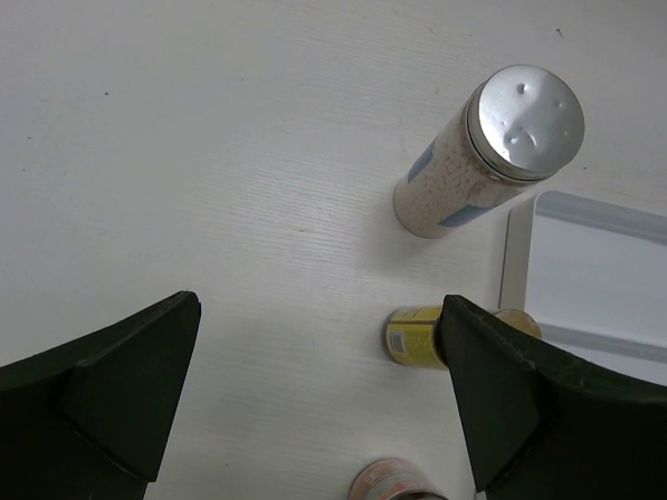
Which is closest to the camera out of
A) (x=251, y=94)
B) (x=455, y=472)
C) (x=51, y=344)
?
(x=51, y=344)

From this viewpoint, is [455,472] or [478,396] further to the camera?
[455,472]

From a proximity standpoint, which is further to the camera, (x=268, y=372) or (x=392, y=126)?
(x=392, y=126)

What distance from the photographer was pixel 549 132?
0.697ft

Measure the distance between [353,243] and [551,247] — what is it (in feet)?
0.54

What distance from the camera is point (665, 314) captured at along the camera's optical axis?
0.36 metres

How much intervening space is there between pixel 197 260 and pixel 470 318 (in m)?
0.25

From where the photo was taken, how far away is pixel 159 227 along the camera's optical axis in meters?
0.33

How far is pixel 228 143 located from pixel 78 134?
0.11 m

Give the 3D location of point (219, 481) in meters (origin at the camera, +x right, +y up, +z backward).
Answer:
(-0.079, -0.160, -0.299)

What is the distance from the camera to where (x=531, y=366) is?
0.276 ft

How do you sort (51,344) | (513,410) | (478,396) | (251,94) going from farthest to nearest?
(251,94) → (51,344) → (478,396) → (513,410)

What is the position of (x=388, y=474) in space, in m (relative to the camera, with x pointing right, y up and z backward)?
(0.036, -0.147, -0.283)

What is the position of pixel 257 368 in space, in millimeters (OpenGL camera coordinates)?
(-55, -86, -316)

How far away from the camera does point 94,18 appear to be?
1.139 ft

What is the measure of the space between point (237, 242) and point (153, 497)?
184 mm

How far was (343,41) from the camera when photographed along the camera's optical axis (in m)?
0.37

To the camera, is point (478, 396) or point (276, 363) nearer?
point (478, 396)

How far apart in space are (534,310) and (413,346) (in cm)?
13.7

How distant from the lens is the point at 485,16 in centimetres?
39.7

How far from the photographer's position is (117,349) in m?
0.10

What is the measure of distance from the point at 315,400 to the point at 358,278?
9.5cm

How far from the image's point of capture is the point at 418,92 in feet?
1.23
